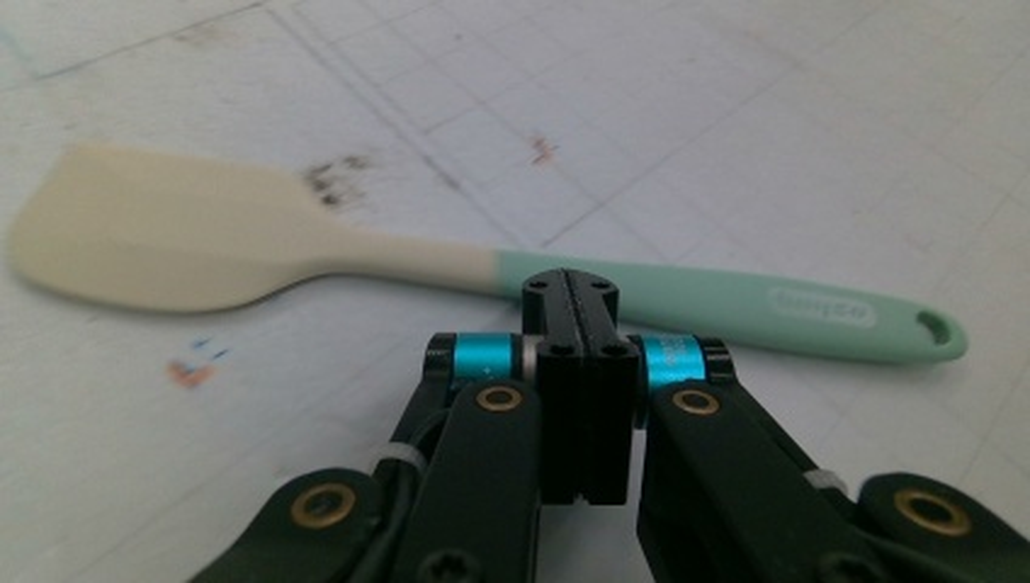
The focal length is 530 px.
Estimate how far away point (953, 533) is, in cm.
5.1
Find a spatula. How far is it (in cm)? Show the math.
Location: (732, 307)
Edges: (22, 210), (957, 358)
Size in pixels = √((957 - 22)² + (358 - 210)²) = 947 px
Actual size ≈ 21.5 cm
Distance from the camera = focal length · actual size / size in pixels = 530 · 21.5 / 947 = 12.0 cm
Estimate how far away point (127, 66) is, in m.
0.147
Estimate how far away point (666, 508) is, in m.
0.065
